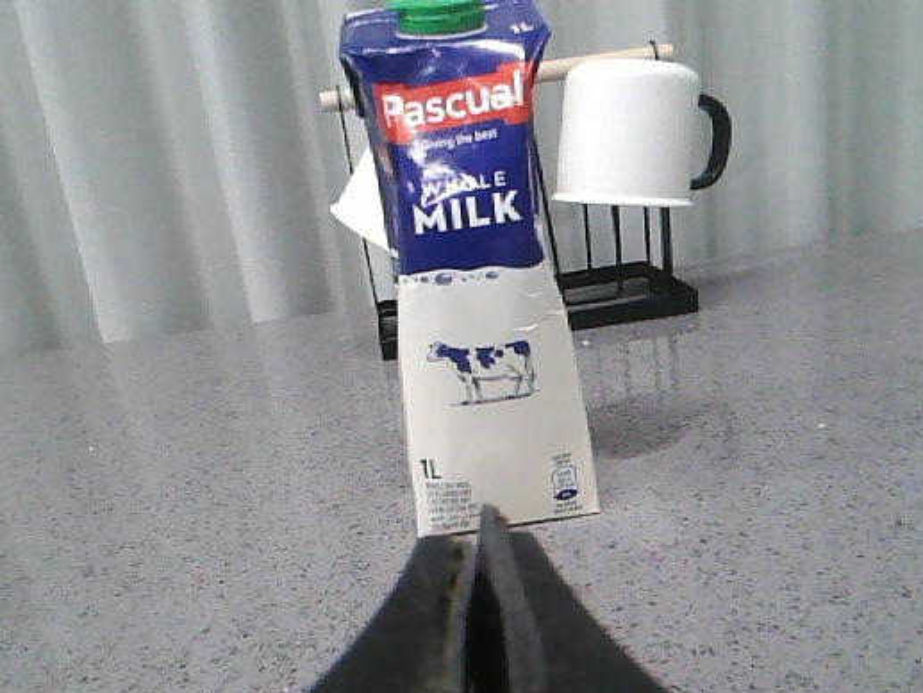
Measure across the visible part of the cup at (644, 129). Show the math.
Real size ≈ 8.5 cm
Edges: (640, 204), (648, 60)
Size in pixels = sqrt((648 - 640)^2 + (204 - 60)^2) = 144 px
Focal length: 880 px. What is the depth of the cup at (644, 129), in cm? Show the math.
Depth = focal length * real size / size in pixels = 880 * 8.5 / 144 = 51.9 cm
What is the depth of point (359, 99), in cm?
31.2
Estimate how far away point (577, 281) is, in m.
0.70
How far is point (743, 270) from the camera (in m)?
0.73
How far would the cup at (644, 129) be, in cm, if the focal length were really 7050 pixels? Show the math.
Depth = focal length * real size / size in pixels = 7050 * 8.5 / 144 = 416.1 cm
